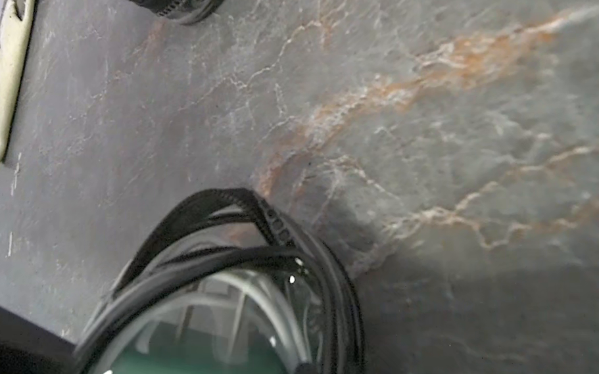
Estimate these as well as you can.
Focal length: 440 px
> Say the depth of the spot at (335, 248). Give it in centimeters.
Approx. 11.8 cm.
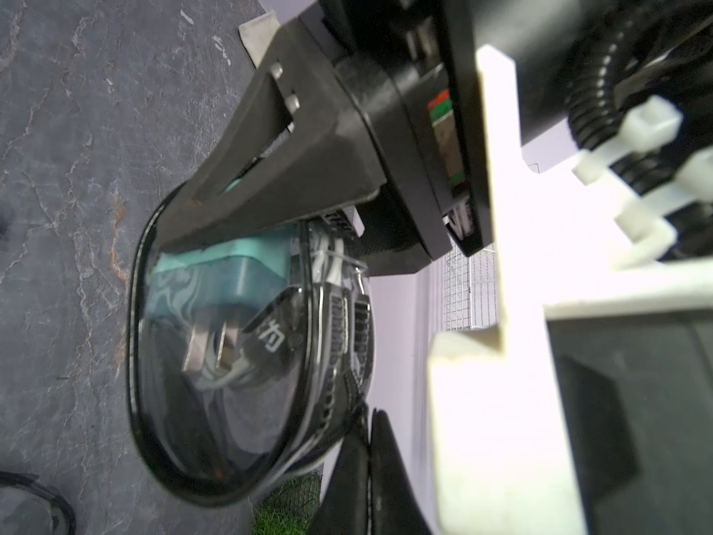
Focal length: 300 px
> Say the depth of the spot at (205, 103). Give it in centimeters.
Approx. 42.3 cm.
